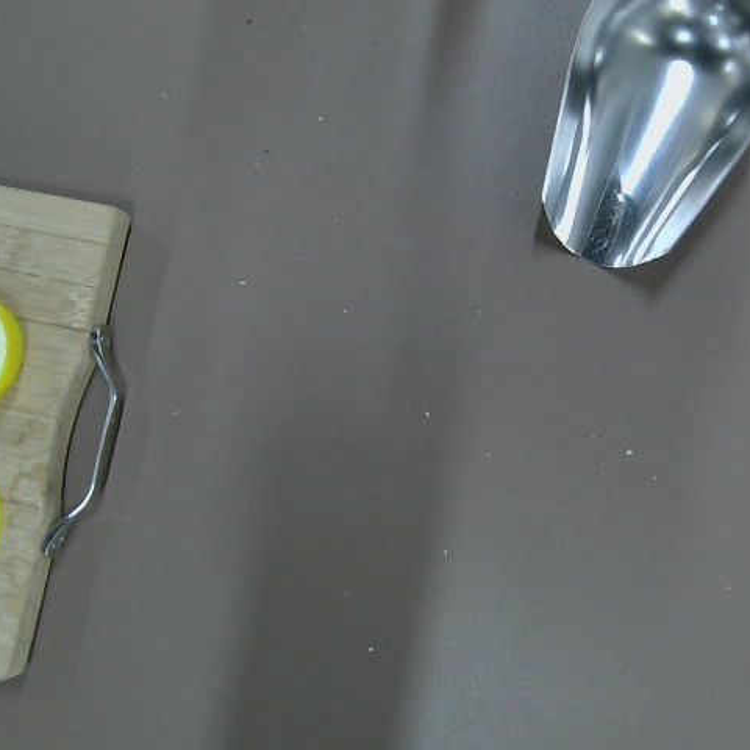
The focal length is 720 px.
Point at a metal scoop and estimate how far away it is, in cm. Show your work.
Position in the image: (675, 82)
Opposite edges: (561, 104), (747, 145)
Apparent size = sqrt((747 - 561)^2 + (145 - 104)^2) = 190 px
True size: about 9.3 cm
Distance from the camera = focal length * true size / apparent size = 720 * 9.3 / 190 = 35.2 cm
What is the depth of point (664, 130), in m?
0.358
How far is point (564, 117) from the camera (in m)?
0.364
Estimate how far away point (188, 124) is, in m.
0.384
